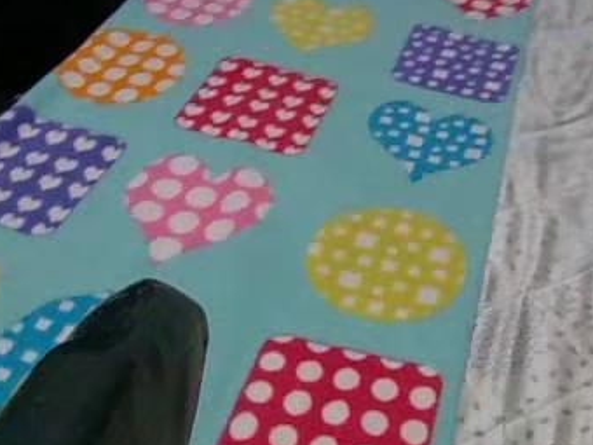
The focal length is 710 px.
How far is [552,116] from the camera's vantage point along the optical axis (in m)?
0.753

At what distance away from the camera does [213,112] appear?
0.726 meters

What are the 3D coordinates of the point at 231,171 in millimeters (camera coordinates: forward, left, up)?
(660, 57, 44)

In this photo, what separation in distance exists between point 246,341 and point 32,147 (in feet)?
0.955

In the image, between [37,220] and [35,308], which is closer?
[35,308]

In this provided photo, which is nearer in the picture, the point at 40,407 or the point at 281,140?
the point at 40,407

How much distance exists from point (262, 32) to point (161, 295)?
776 millimetres

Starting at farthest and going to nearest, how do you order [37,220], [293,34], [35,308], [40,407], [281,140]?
[293,34]
[281,140]
[37,220]
[35,308]
[40,407]

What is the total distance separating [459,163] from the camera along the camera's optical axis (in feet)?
2.253

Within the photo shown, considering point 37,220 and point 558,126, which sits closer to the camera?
point 37,220

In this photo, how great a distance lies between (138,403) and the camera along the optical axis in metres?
0.076

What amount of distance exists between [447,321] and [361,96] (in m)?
0.305

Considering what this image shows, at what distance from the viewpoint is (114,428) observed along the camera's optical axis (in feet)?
0.227

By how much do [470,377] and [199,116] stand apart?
0.376 metres

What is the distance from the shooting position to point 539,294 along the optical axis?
56.2 centimetres

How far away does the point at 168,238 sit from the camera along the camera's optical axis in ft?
1.957

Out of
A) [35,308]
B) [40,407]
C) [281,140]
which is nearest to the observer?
[40,407]

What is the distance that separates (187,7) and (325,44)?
0.165 meters

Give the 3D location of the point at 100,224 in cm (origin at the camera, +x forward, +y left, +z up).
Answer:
(60.5, 15.8, -0.3)

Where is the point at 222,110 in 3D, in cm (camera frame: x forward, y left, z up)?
(72.9, 7.1, 10.8)

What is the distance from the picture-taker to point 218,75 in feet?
2.531

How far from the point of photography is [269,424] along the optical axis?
18.32 inches

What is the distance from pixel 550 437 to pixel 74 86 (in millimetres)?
553
